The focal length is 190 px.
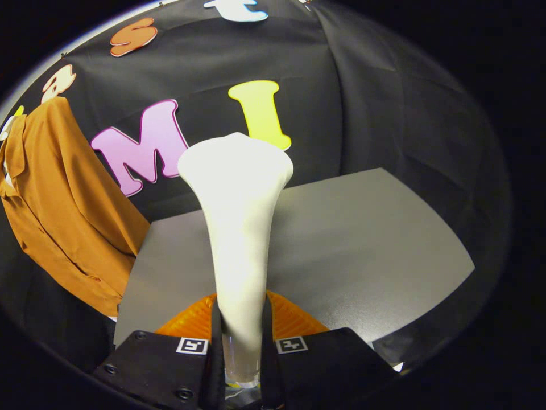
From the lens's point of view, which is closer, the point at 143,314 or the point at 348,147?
the point at 143,314

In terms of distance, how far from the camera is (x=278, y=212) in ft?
1.019

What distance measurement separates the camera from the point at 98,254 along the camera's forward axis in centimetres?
19.7

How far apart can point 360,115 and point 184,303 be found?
79.7 centimetres

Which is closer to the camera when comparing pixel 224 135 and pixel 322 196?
pixel 322 196

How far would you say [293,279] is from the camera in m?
0.199

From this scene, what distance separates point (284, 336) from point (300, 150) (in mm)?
705

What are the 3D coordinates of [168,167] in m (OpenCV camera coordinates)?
(-0.367, -0.161, 0.580)

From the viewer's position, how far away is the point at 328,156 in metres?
0.749

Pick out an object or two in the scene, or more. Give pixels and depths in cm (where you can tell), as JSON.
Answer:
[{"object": "grey table", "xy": [358, 245], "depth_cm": 22.2}, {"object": "white garment steamer", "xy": [239, 227]}, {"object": "orange-brown shirt", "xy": [63, 210]}]

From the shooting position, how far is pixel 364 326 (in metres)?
0.132

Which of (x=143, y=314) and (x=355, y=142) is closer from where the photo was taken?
(x=143, y=314)

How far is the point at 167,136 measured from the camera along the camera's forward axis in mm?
509

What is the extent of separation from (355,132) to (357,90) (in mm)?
203

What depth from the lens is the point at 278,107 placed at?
56.3cm

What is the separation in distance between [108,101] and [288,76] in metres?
0.624

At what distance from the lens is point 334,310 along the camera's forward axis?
15.7cm

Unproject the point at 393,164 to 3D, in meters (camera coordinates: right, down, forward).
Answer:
(0.455, -0.172, 0.571)
